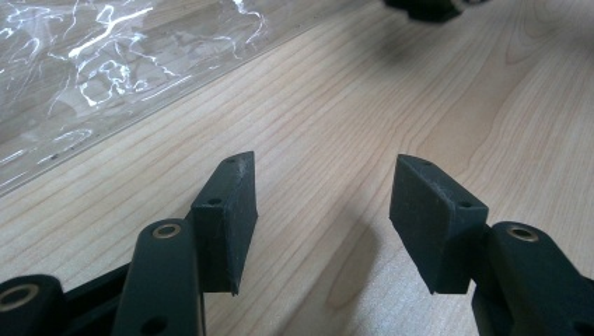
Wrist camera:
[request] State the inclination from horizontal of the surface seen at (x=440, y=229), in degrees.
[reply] 84
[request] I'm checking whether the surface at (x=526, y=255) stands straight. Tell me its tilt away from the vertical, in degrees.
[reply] 54
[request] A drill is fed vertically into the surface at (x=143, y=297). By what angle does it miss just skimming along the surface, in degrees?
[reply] 52
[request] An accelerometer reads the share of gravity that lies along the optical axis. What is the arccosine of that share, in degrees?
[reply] 32
